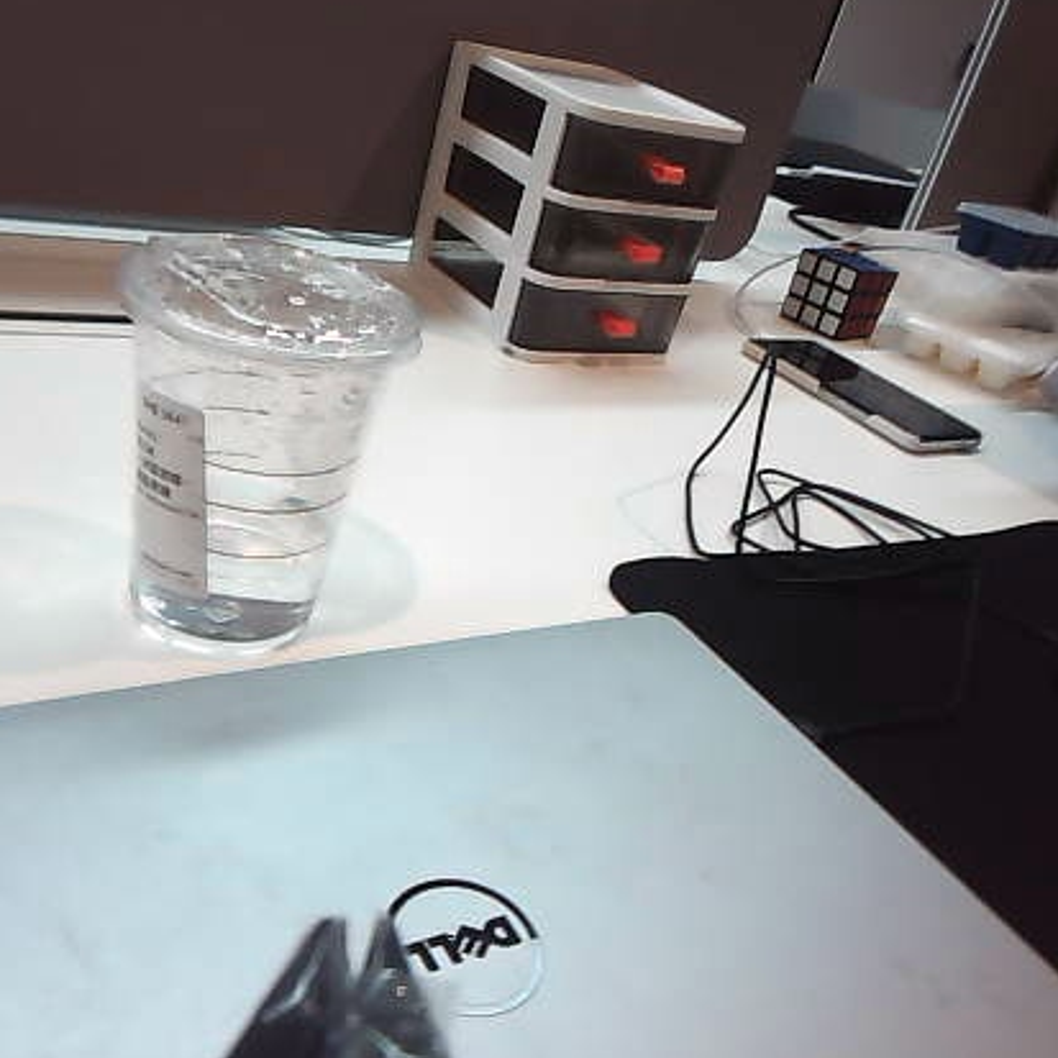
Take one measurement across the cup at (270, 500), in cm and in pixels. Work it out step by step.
Actual size ≈ 13.6 cm
Endpoints: (270, 242), (270, 646)
Size in pixels = 646 − 242 = 404 px
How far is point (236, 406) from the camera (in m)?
0.34
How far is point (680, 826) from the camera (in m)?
0.34
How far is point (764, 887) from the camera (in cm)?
32.7
